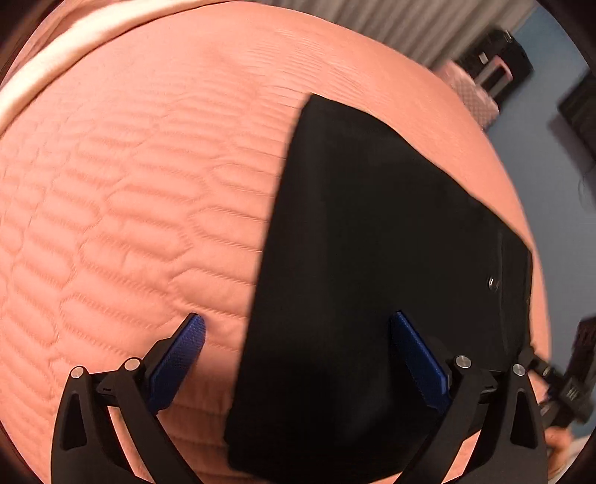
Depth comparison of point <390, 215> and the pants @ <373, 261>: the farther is point <390, 215>.
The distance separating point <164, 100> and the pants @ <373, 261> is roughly 8.5 inches.
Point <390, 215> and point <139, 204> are 7.3 inches apart.
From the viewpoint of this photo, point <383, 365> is 4.9 inches away.
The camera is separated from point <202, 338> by 4.0 inches.
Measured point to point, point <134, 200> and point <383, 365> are 7.1 inches apart.
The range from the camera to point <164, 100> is 5.5 inches.
